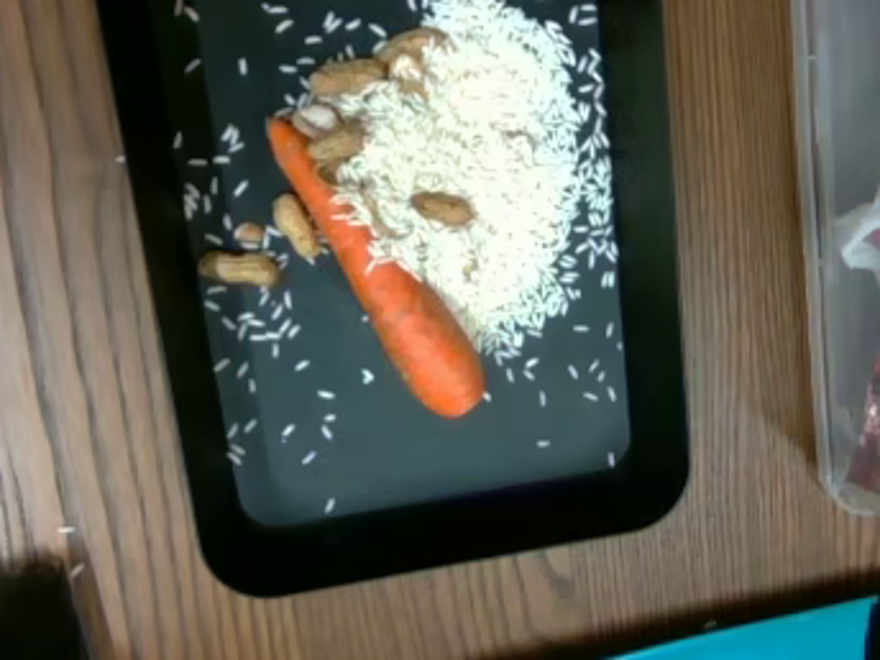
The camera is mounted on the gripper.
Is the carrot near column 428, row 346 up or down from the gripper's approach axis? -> Down
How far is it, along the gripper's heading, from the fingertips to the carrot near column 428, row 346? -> 20.5 cm
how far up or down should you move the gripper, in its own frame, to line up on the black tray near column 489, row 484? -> Down 14.3 cm
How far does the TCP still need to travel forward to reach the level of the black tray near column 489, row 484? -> 21.5 cm
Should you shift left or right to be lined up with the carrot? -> Left
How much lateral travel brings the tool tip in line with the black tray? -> Right 0.7 cm
